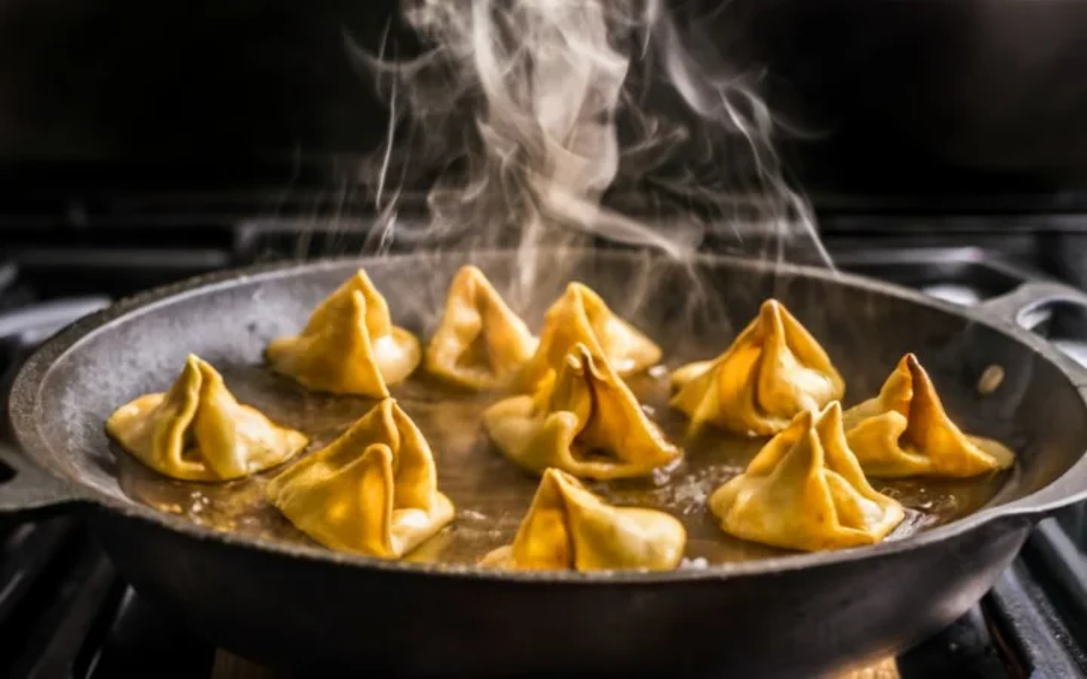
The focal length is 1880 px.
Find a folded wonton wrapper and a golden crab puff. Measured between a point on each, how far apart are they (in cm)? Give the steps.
Folded wonton wrapper: pixel (201, 430), depth ≈ 59.0 cm
Golden crab puff: pixel (589, 533), depth ≈ 51.8 cm
Offset in the image plane ≈ 12.2 cm
Depth offset = 59.0 - 51.8 = 7.2 cm
Distance = sqrt(offset in the image plane^2 + depth offset^2) = sqrt(12.2^2 + 7.2^2) = 14.2 cm
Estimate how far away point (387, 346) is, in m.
0.68
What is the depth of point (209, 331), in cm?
67.0
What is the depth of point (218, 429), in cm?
58.9
